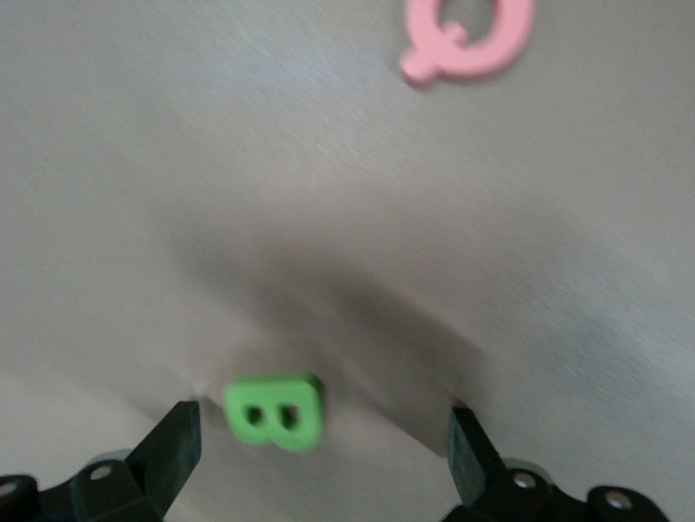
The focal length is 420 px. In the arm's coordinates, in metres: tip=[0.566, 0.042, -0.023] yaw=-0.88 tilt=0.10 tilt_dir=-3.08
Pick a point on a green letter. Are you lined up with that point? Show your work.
Green letter: at (274, 410)
Going straight down, the gripper lands at: (324, 425)
Gap right in the image ≈ -0.013 m
Gap up in the image ≈ 0.019 m
Image right, in the arm's axes = (cos(yaw), sin(yaw)) = (cos(-0.88), sin(-0.88)) = (0.637, -0.771)
Image up, in the arm's axes = (-sin(yaw), cos(yaw)) = (0.771, 0.637)
Move = gap right × image right + gap up × image up = -0.013 × (0.637, -0.771) + 0.019 × (0.771, 0.637) = (0.006, 0.022) m
New position = tip + move = (0.566, 0.042) + (0.006, 0.022) = (0.572, 0.064) m
Length of the move = √(0.006² + 0.022²) = 0.023 m
Lined up (within 0.02 m)? 0.023 ≥ 0.02, so no
